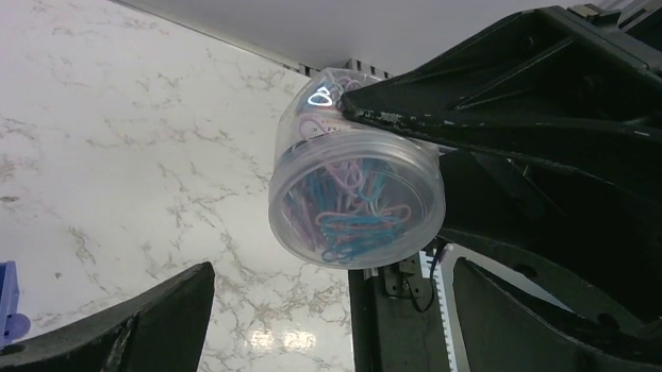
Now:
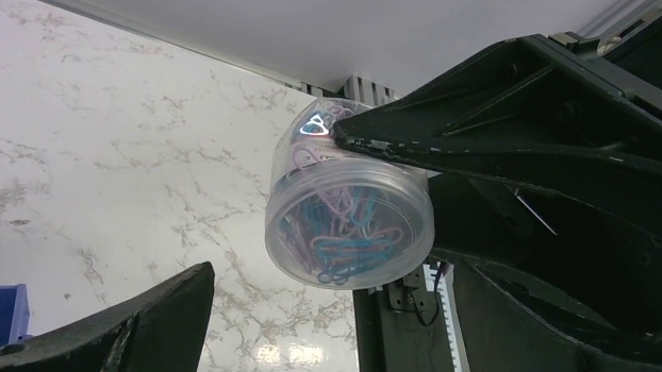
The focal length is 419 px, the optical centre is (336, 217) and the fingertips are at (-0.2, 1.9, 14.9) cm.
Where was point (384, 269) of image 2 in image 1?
[390, 249]
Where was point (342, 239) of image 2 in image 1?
[349, 215]
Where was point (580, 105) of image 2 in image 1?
[600, 79]
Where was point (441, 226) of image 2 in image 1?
[451, 205]
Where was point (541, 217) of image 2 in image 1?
[550, 198]
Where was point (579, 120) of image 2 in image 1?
[598, 96]
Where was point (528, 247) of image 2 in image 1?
[537, 228]
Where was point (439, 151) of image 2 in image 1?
[452, 124]
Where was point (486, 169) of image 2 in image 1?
[502, 144]
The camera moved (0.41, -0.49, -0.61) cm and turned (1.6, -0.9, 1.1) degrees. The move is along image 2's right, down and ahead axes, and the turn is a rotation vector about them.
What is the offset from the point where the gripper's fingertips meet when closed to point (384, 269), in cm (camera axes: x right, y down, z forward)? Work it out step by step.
Match in image 1: (390, 249)
Lens distortion: small
Corrected for the turn = (390, 249) rotated by (-1.6, 0.9, -1.1) degrees = (398, 260)
Parallax in x = 398 - 384 = 14 px
Pixels from centre = 398 - 336 = 62 px
Depth = (focal length * move right - pixels from centre * move ahead) / parallax = (419 * 0.41 - 62 * (-0.61)) / 14 = (171.79 - (-37.82)) / 14 = 209.61 / 14 = 15.0 cm
Right of the camera = (x - centre x) * depth / focal length = (384 - 336) * 15.0 / 419 = 1.7 cm
Down from the camera = (y - centre y) * depth / focal length = (269 - 217) * 15.0 / 419 = 1.9 cm
Offset = (right, down, depth) - fingertips = (1.7, 1.9, 15.0) - (-0.2, 1.9, 14.9) = (1.9, 0.0, 0.1) cm
Between the fingers? yes
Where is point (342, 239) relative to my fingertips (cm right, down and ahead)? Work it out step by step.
Match in image 1: (349, 215)
Lens distortion: small, but the parallax is too slight for a reliable depth
Estimated depth ~ 14.8 cm
Right of the camera = (x - centre x) * depth / focal length = (342 - 336) * 14.8 / 419 = 0.2 cm
Down from the camera = (y - centre y) * depth / focal length = (239 - 217) * 14.8 / 419 = 0.8 cm
Offset = (right, down, depth) - fingertips = (0.2, 0.8, 14.8) - (-0.2, 1.9, 14.9) = (0.4, -1.1, -0.1) cm
Between the fingers? maybe
